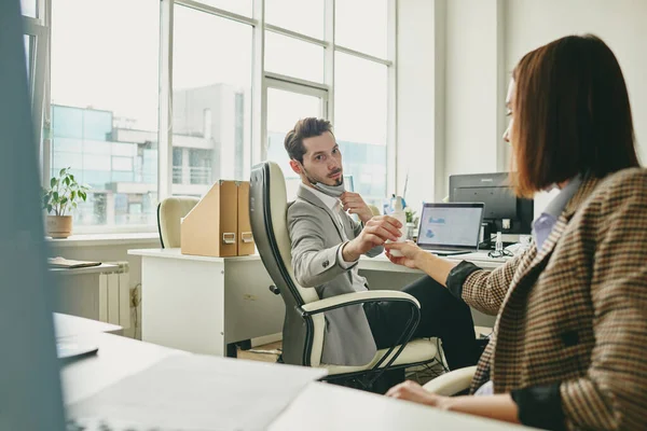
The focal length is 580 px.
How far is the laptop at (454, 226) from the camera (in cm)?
304.5
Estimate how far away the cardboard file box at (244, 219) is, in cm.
270.1
